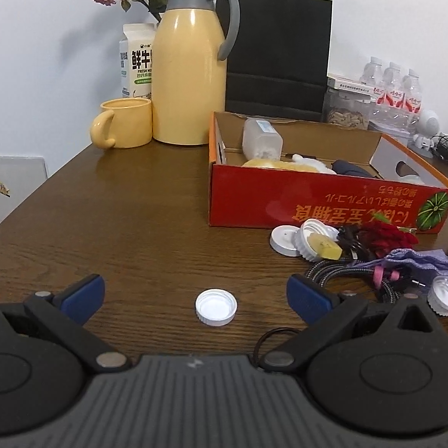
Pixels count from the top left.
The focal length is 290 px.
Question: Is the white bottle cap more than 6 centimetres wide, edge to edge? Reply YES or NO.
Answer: NO

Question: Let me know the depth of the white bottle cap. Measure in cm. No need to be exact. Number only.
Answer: 20

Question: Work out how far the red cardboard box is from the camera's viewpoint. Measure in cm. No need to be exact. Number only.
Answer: 27

